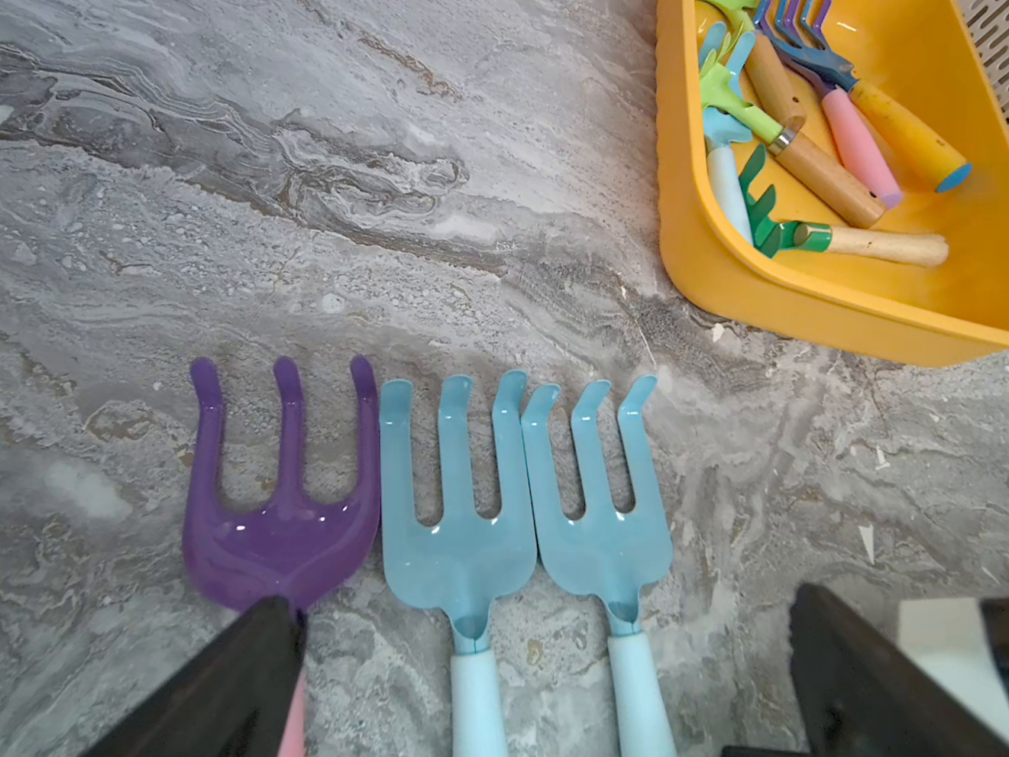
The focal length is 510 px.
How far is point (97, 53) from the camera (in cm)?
26.6
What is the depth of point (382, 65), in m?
0.314
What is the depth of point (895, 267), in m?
0.359
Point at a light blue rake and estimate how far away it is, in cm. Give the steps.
Position in the image: (603, 552)
Edge pixels: (554, 581), (668, 569)
Size in pixels = √((668 − 554)² + (581 − 569)²) = 115 px
True size ≈ 5.4 cm
Depth = focal length × true size ÷ size in pixels = 510 × 5.4 ÷ 115 = 23.9 cm
